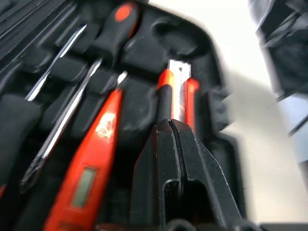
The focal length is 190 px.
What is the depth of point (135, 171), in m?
0.063
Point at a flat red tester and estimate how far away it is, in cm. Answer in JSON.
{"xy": [91, 158], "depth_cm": 8.7}
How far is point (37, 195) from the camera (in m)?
0.082
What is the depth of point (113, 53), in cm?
12.8
